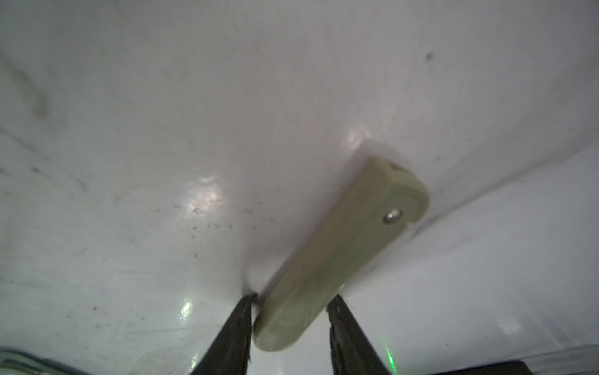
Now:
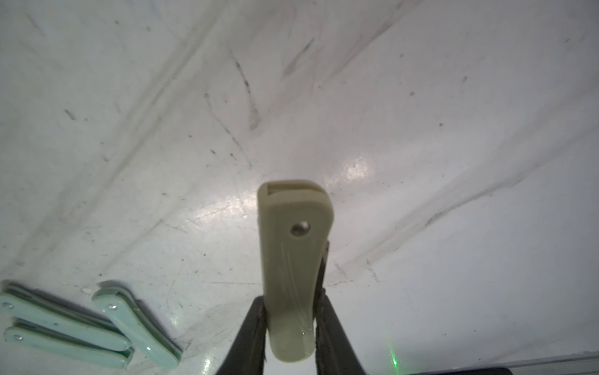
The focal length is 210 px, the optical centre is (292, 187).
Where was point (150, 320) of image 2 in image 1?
[76, 374]
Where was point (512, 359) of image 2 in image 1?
[533, 353]
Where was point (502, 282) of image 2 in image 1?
[525, 289]
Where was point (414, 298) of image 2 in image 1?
[404, 318]
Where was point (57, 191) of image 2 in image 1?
out of view
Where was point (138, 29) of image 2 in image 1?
out of view
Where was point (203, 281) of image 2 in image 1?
[115, 334]
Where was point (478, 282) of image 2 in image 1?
[492, 293]
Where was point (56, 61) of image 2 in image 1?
out of view
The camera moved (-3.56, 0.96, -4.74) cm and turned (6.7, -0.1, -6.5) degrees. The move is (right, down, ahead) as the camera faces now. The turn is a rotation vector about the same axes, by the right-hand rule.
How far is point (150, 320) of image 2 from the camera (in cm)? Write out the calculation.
In image 1: (76, 374)
Lens distortion: small, but non-square pixels can throw off triangulation
Depth by eye ≈ 16.7 cm
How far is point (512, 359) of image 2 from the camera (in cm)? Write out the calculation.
In image 1: (533, 353)
Lens distortion: small, but non-square pixels can throw off triangulation
Depth by eye ≈ 18.8 cm
